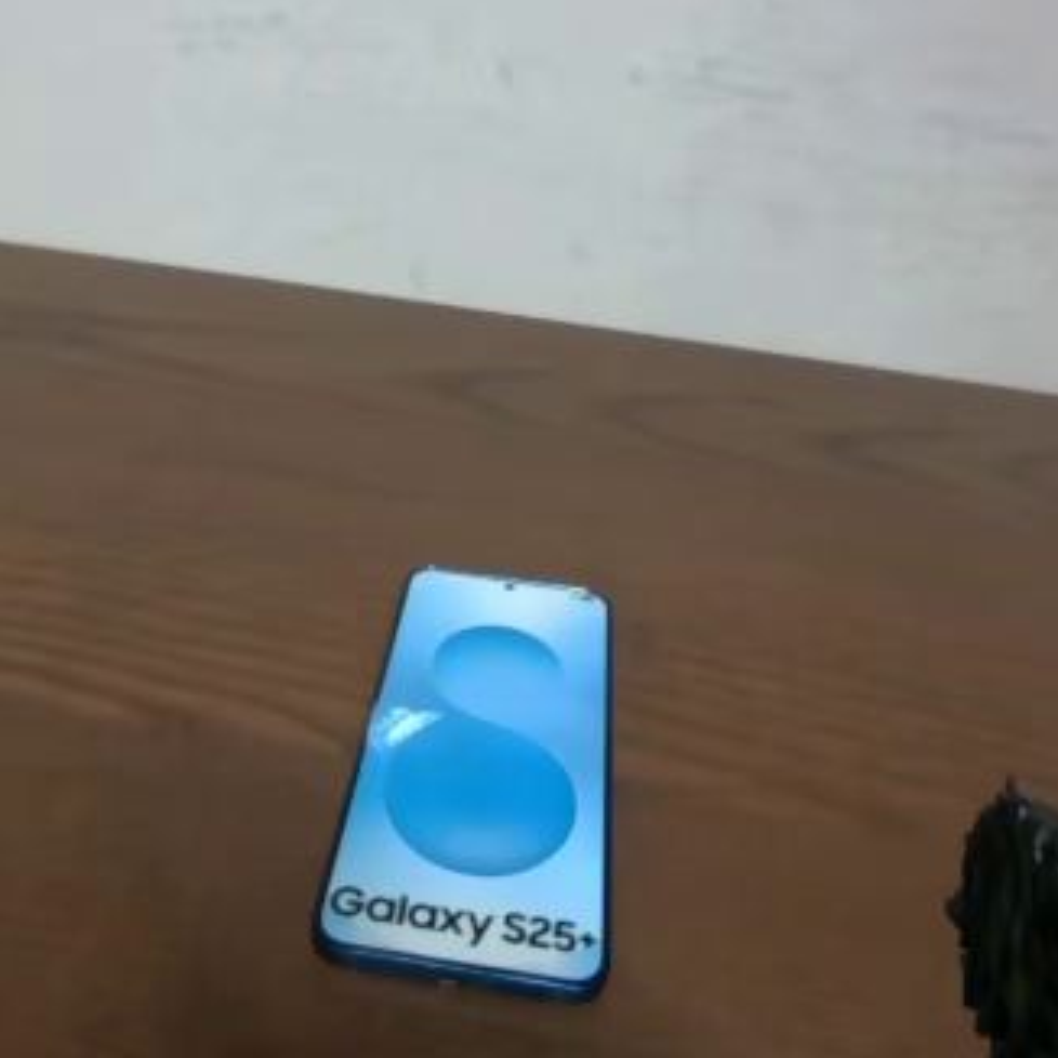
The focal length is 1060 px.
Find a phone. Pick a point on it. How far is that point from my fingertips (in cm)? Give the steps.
Where the fingertips would meet: at (458, 848), depth: about 9.5 cm
Phone: at (465, 897), depth: about 27.2 cm
Forward = object depth - fingertip depth = 27.2 - 9.5 = 17.7 cm
Right of the fingertips: about 0.0 cm
Down from the fingertips: about 7.5 cm
Distance = sqrt(forward^2 + right^2 + down^2) = sqrt(17.7^2 + 0.0^2 + 7.5^2) = 19.2 cm
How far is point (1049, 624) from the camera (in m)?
0.418
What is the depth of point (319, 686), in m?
0.341
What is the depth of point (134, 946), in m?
0.259
